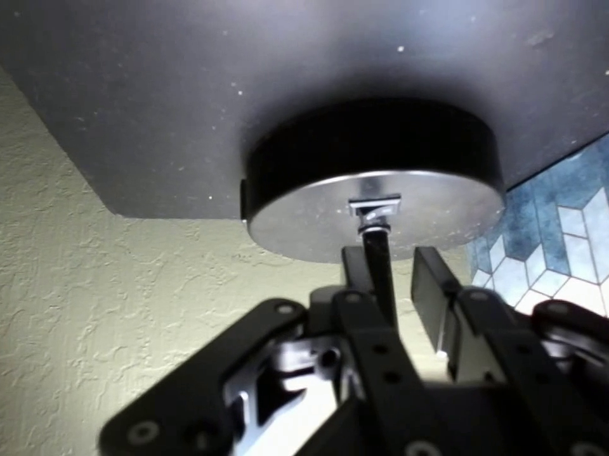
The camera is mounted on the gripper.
[request] Tell me the distance from the camera to the surface at (89,240). Measure in inches. Roughly is fine.
[reply] 15
[request] Tell me the distance from the camera to the surface at (440,216). Measure in inches. Roughly is fine.
[reply] 8
[request] Tell me the distance from the camera to the surface at (343,339). Measure in inches. Roughly is fine.
[reply] 4
[request] Tell me the distance from the camera to the surface at (309,329). Measure in inches. Roughly is fine.
[reply] 5
[request] Tell me the distance from the camera to the surface at (116,36). Measure in inches. Roughly is fine.
[reply] 6
[request] Tell me the distance from the camera to the surface at (177,155). Measure in inches. Roughly is fine.
[reply] 8
[request] What's the camera depth reading for the surface at (198,414), in inches? Roughly is fine.
[reply] 3
